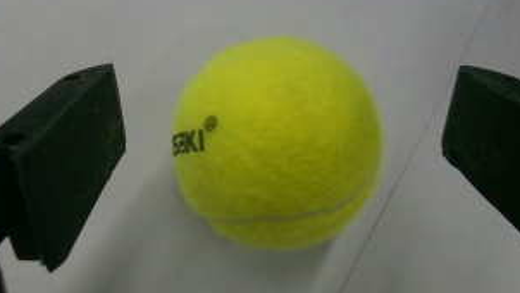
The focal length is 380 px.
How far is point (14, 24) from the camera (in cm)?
15.4
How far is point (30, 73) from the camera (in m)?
0.148
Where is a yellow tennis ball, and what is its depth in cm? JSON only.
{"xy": [279, 142], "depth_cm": 9.0}
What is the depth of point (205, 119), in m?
0.098
